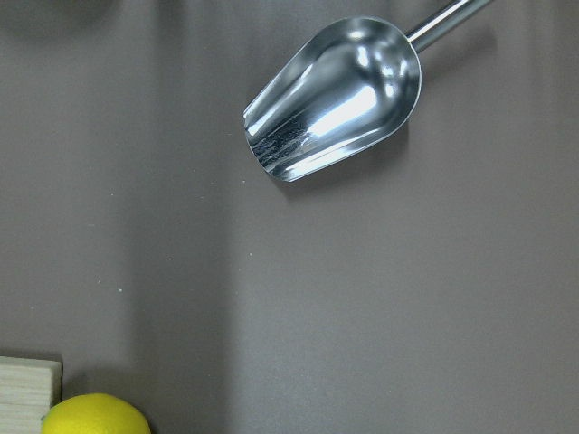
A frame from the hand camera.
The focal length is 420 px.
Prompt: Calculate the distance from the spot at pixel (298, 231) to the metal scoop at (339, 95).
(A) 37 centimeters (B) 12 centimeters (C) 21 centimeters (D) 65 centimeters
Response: (B)

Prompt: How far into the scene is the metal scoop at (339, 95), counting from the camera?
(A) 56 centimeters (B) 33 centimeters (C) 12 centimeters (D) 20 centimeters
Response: (B)

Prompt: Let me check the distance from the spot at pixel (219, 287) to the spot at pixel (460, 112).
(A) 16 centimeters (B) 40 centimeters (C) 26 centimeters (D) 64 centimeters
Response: (C)

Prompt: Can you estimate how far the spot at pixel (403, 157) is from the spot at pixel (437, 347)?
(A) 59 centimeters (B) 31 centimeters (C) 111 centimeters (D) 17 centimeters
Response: (D)

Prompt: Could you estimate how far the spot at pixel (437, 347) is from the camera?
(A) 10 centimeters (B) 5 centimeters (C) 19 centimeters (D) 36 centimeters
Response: (D)

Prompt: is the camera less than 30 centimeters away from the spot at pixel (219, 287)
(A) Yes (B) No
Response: (B)

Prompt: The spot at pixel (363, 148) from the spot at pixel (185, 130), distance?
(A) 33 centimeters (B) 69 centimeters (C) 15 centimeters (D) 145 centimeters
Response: (C)

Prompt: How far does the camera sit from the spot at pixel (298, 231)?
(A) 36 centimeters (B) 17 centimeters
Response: (A)

